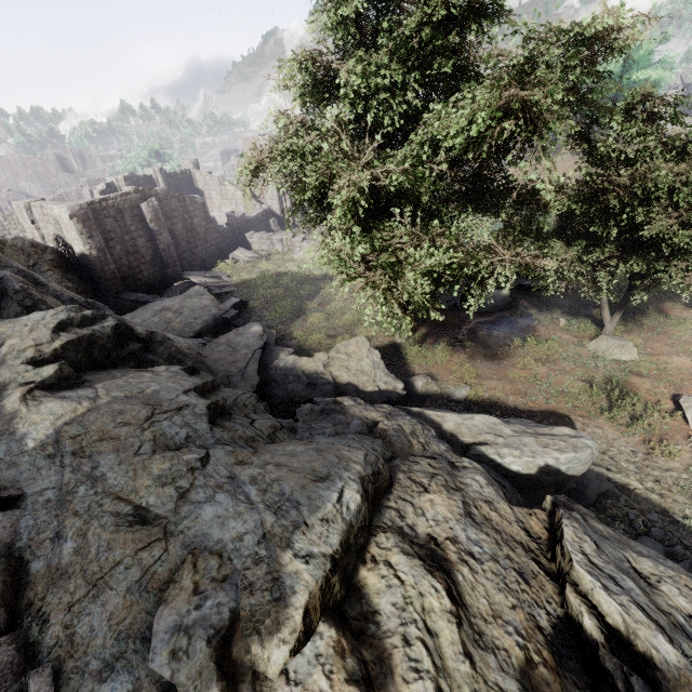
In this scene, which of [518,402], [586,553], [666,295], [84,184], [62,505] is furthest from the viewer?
[84,184]

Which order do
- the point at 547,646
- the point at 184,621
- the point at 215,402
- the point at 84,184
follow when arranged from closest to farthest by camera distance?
the point at 184,621 → the point at 547,646 → the point at 215,402 → the point at 84,184

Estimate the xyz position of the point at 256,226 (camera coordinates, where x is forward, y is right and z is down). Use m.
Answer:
(37.09, -9.56, -12.81)

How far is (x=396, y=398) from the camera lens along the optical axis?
459 inches

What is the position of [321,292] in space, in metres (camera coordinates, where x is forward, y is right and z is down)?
(23.14, -1.63, -3.58)

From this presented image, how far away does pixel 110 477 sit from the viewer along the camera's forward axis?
457cm

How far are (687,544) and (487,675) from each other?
795 cm

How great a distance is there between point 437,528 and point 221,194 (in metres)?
42.6

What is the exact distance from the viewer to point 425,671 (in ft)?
10.7

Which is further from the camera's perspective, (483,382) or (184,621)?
(483,382)

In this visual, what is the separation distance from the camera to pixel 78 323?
909 centimetres

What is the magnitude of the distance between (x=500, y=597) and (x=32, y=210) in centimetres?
3175

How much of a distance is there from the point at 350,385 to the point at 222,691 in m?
9.54

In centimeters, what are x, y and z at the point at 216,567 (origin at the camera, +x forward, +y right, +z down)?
(350, -131, 224)

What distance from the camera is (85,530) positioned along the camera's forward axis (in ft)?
13.0

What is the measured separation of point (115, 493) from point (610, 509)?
10.9m

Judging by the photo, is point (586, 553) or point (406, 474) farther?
point (406, 474)

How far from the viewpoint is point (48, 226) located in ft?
76.0

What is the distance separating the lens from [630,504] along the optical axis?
8.89 meters

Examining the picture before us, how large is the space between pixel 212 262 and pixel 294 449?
30.9m

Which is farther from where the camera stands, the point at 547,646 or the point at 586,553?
the point at 586,553

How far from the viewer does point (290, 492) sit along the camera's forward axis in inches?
171

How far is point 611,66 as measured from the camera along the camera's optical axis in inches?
1606
